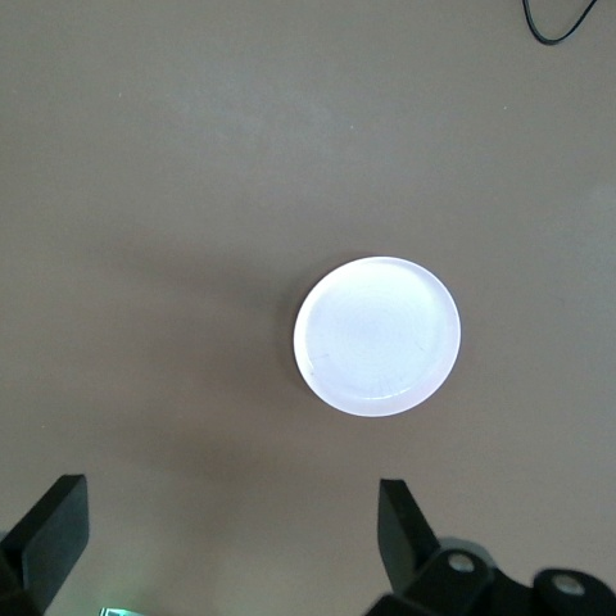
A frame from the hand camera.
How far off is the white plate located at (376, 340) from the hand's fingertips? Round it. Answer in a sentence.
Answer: The white plate sits 17 inches from the gripper's fingertips.
